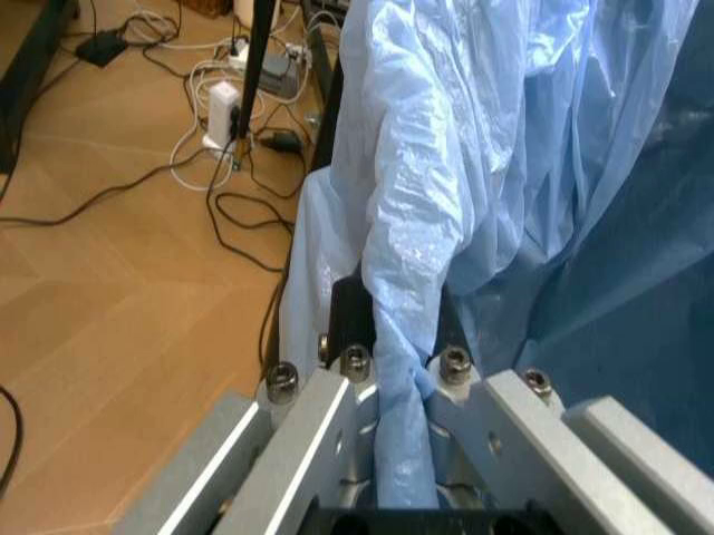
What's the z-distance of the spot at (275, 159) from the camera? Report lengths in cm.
I'd estimate 122.7 centimetres.
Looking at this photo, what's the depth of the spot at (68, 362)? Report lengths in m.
About 0.690 metres.
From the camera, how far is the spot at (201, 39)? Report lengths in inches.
The spot at (201, 39) sits about 59.1 inches away.
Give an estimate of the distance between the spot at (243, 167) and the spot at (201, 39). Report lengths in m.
Approximately 0.660 metres.
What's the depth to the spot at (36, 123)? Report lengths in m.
Roughly 0.984 metres.
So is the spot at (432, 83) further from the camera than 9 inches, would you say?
No
